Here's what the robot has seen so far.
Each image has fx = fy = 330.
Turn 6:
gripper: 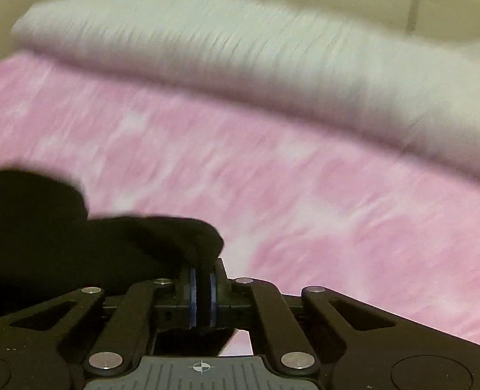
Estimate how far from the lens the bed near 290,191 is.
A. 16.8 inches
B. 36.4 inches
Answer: A
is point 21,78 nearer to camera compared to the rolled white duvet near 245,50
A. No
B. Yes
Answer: A
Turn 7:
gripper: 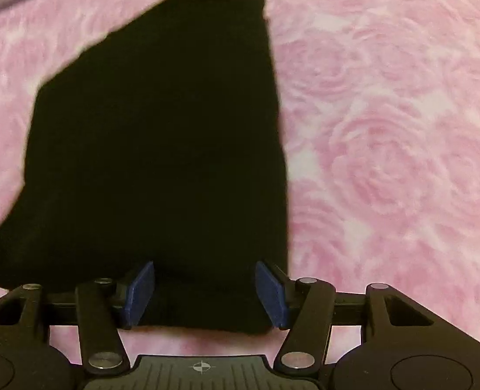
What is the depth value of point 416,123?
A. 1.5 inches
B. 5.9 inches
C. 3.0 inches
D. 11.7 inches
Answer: D
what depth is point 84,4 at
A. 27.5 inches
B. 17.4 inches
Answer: B
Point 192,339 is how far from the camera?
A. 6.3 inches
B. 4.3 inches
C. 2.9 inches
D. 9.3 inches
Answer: D
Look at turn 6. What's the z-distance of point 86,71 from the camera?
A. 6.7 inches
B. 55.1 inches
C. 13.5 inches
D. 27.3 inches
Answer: D
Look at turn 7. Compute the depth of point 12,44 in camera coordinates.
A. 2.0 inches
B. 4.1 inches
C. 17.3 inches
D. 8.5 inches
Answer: C
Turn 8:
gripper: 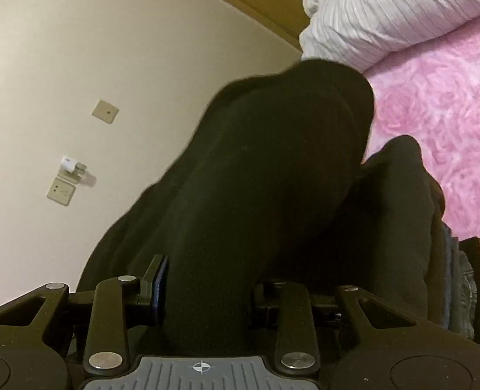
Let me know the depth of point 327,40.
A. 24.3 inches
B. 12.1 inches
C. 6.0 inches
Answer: A
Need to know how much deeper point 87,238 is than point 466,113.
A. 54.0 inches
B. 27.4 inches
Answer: B
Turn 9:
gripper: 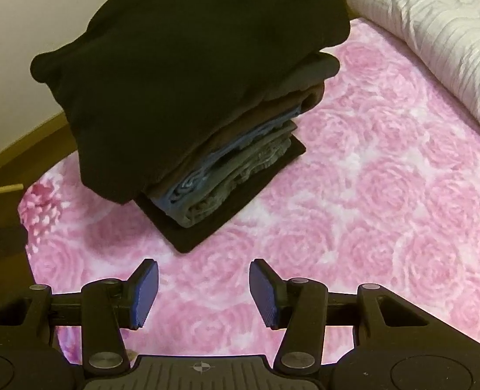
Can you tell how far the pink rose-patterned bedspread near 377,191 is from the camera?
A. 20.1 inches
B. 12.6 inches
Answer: A
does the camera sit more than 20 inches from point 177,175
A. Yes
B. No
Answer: B
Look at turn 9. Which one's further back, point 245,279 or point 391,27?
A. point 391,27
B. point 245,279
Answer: A
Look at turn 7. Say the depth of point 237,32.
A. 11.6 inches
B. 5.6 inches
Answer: A
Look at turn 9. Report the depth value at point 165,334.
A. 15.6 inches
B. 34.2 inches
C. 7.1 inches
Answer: A
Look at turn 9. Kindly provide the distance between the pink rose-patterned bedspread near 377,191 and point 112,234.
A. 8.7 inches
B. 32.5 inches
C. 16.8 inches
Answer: C
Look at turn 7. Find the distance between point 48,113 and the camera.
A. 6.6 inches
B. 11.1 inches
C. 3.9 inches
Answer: B
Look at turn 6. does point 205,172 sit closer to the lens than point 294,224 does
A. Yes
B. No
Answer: B
